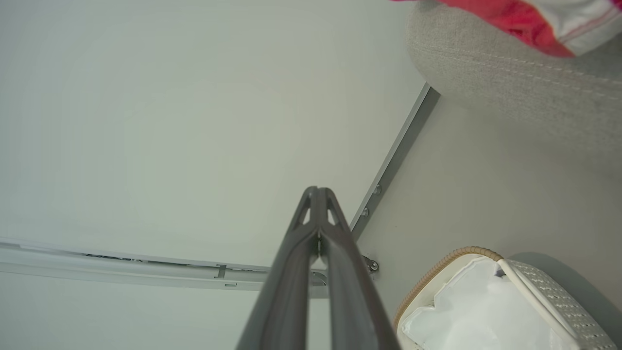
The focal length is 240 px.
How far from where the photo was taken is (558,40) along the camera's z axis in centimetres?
10.3

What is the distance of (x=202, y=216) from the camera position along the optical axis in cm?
73.7

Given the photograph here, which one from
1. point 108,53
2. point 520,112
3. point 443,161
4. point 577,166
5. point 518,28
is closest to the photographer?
point 518,28

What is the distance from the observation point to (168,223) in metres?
0.725

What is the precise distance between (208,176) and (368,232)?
0.583 m

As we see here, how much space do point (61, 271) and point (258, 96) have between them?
2.378 feet

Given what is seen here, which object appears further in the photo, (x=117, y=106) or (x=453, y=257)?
(x=117, y=106)

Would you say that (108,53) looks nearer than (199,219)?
Yes

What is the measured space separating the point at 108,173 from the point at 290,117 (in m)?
0.497

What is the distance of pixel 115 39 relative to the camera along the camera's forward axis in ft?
1.522

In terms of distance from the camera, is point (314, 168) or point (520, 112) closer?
point (520, 112)

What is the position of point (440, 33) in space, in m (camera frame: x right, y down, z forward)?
(0.135, -0.146, 0.241)

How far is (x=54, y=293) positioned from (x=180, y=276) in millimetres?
306

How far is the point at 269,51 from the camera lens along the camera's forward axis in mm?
538

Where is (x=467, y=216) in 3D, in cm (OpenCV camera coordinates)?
(34.9, 9.4, 52.2)

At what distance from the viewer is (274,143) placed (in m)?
0.654

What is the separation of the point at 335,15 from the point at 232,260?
81.9 centimetres

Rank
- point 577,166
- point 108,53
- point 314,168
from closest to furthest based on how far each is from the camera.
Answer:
point 577,166, point 108,53, point 314,168

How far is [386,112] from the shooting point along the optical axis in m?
0.655

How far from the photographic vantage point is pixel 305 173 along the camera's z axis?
72.1 centimetres

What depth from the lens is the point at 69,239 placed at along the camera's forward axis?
2.244 feet

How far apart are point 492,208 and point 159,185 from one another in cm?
80.9

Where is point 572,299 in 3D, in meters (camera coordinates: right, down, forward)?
(0.357, 0.170, 0.302)
